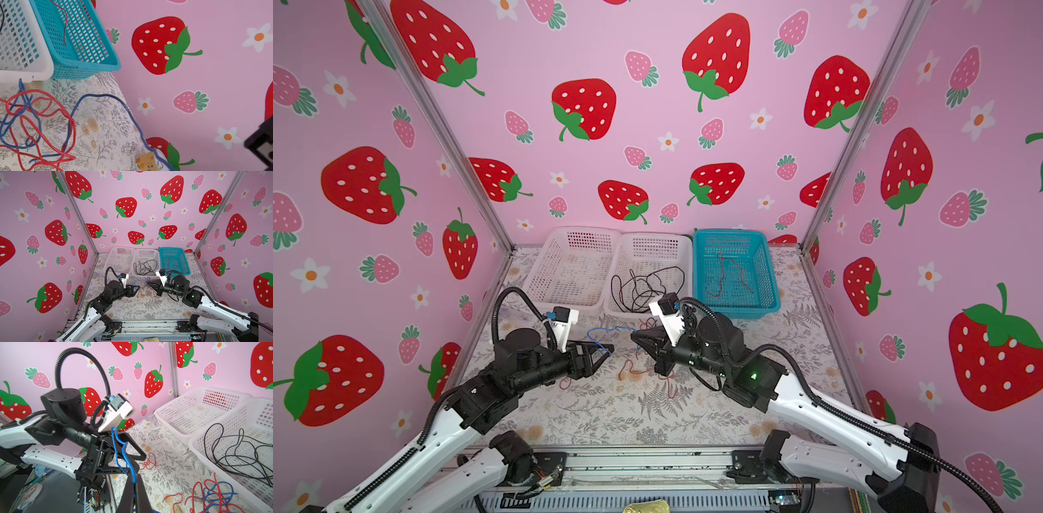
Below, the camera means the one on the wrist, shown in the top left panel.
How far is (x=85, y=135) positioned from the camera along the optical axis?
492 mm

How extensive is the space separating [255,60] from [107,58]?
1.265 ft

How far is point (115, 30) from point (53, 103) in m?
0.48

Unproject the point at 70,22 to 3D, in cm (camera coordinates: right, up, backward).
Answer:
(-19.5, 17.7, -63.5)

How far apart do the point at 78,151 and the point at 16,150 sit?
0.511 feet

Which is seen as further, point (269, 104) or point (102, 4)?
point (102, 4)

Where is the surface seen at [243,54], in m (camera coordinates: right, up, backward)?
(0.263, 0.069, -0.715)

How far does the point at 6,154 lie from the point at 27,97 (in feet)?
0.41

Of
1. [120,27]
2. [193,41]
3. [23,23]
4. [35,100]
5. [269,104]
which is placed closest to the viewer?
[23,23]

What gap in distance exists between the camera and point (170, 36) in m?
0.78

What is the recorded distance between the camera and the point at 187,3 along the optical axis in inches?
29.97

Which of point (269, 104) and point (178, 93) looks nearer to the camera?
point (269, 104)

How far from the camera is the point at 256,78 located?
2.317 ft

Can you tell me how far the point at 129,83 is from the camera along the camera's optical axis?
0.84 m

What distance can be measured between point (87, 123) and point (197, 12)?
45.9 cm

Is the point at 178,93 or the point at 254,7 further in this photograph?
the point at 178,93

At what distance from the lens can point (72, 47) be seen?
0.62m

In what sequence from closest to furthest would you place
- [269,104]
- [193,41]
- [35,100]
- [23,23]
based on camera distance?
[23,23]
[35,100]
[269,104]
[193,41]

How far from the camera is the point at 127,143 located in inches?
25.20

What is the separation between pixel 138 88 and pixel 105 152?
339mm

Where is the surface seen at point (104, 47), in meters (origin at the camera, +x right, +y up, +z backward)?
(-0.091, 0.095, -0.603)

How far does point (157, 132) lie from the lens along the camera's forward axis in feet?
2.64

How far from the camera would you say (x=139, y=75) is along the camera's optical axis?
32.36 inches
